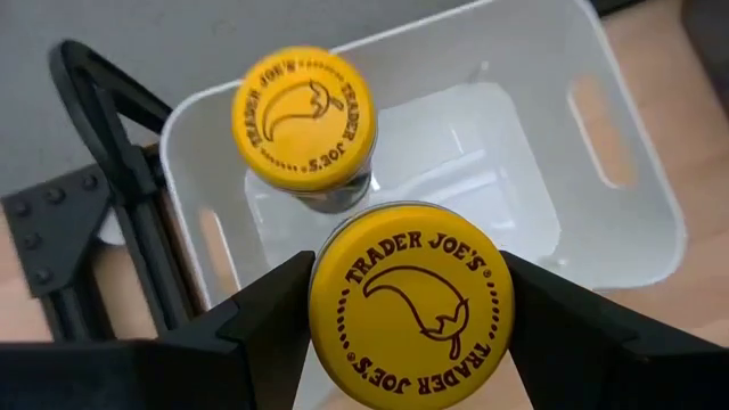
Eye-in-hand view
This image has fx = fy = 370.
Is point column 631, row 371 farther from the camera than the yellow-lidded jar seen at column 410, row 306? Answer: No.
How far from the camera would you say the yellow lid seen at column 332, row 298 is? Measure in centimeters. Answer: The camera is 8.0cm from the yellow lid seen at column 332, row 298.
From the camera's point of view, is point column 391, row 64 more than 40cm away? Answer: No.
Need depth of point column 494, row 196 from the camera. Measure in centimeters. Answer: The depth is 23.1cm.
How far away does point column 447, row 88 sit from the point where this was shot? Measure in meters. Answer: The depth is 0.236m.
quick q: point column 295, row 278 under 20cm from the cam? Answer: Yes.
